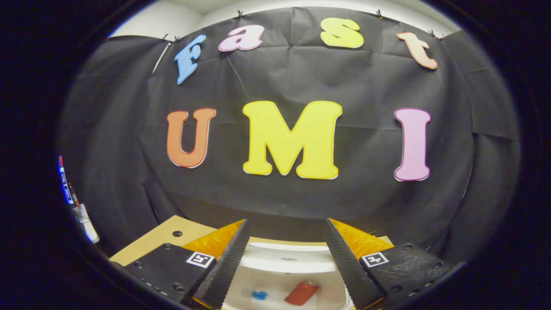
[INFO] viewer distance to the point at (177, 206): 70 cm
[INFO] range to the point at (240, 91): 56 cm
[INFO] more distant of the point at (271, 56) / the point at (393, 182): the point at (271, 56)
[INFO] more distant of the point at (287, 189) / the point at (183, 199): the point at (183, 199)
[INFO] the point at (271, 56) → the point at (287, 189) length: 61 cm
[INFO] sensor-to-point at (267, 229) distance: 60 cm
